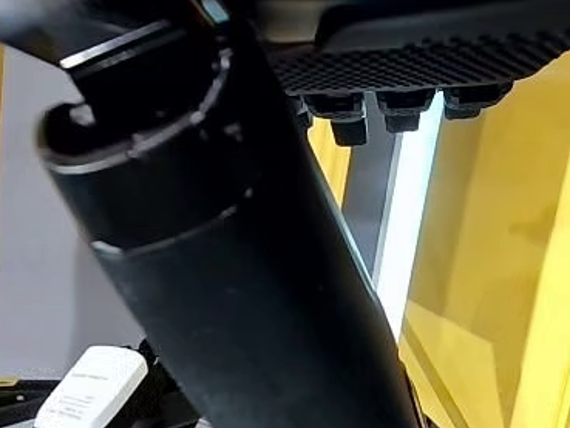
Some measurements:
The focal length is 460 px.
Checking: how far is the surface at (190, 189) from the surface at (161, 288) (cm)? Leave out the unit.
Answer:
1.6
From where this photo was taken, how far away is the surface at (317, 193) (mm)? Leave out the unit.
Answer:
74
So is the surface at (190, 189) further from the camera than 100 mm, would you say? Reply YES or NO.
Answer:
NO
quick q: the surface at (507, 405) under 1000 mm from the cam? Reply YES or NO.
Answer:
YES
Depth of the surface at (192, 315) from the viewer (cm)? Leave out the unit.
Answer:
7.1
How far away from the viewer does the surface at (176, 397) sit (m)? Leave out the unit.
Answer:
0.431
